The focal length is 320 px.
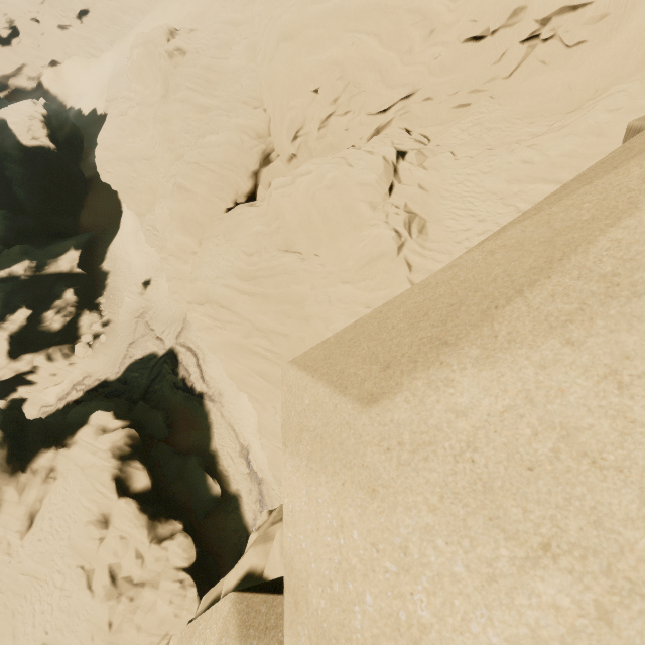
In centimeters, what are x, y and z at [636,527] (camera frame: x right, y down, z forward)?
(30, 19, 30)

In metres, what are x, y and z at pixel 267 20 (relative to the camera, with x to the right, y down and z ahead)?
(-3.19, -17.50, 18.70)

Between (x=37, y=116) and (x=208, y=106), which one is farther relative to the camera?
(x=37, y=116)

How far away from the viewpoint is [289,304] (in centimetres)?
1734

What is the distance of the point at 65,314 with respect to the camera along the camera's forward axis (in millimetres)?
37406

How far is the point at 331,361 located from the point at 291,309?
1648cm

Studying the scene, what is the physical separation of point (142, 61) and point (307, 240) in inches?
1072

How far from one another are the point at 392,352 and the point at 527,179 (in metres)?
14.5

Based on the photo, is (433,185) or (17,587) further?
(17,587)

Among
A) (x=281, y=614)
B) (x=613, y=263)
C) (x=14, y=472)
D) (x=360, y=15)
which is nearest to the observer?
(x=613, y=263)

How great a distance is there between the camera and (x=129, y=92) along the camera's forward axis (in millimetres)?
33250

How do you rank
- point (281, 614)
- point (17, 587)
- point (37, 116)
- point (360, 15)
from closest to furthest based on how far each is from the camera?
point (281, 614) < point (360, 15) < point (17, 587) < point (37, 116)

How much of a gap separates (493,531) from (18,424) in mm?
33550

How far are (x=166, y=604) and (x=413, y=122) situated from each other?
3043cm

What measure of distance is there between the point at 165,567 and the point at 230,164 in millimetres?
26078

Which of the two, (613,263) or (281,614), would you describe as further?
(281,614)

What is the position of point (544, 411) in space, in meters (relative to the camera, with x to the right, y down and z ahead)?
(0.28, 0.11, 0.40)

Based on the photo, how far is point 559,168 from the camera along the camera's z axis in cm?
1162

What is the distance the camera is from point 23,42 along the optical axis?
65.4 metres

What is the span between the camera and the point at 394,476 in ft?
1.56

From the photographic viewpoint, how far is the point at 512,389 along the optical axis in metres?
0.44

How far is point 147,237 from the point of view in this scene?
40969mm

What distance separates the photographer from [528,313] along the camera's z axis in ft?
1.70
